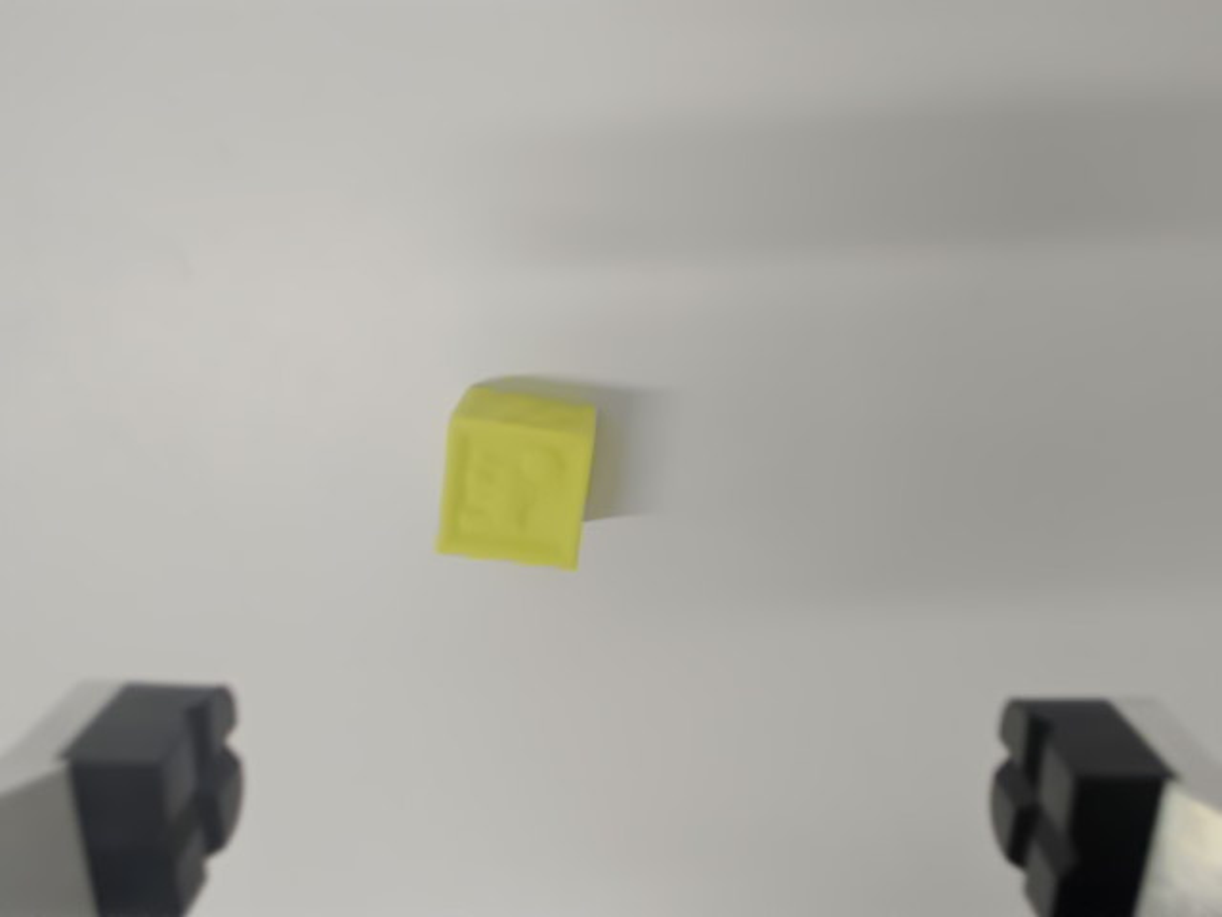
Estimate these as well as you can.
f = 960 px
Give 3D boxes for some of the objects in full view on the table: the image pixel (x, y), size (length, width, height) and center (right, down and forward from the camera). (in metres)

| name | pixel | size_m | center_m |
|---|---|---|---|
| yellow cube | [518, 467] | [0.057, 0.053, 0.052] | [-0.035, 0.004, 0.384] |

